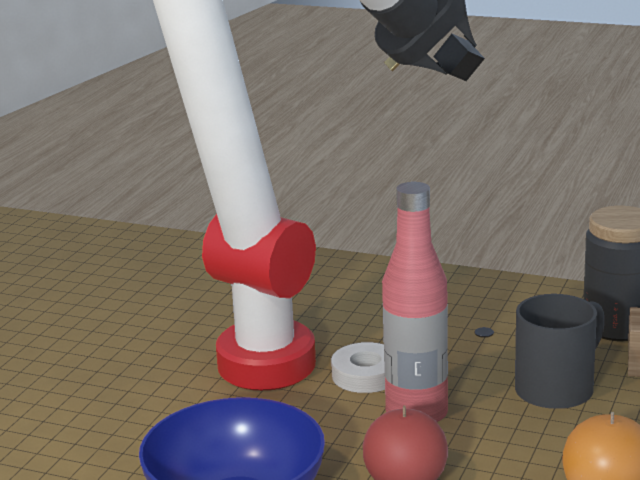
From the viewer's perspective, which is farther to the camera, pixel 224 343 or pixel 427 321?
pixel 224 343

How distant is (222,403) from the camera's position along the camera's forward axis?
1.258 metres

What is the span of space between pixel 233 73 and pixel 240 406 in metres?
0.301

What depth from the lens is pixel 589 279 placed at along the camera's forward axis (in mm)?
1436

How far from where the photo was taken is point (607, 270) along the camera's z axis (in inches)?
55.59

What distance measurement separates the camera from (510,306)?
1529 millimetres

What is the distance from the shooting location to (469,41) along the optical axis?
62.90 inches

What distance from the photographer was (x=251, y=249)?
4.368 ft

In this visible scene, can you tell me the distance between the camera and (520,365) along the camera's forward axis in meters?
1.337

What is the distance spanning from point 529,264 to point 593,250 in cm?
224.5

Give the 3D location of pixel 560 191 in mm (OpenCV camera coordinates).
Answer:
(711, -143, 4094)

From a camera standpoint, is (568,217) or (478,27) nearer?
(568,217)

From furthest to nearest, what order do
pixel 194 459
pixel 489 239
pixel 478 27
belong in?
pixel 478 27 > pixel 489 239 > pixel 194 459

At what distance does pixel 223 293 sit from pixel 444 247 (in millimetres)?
2223

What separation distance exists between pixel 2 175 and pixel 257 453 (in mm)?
3325

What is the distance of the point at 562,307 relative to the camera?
1.364m

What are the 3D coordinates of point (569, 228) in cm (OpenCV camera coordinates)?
(69.3, -3.2, 384.7)
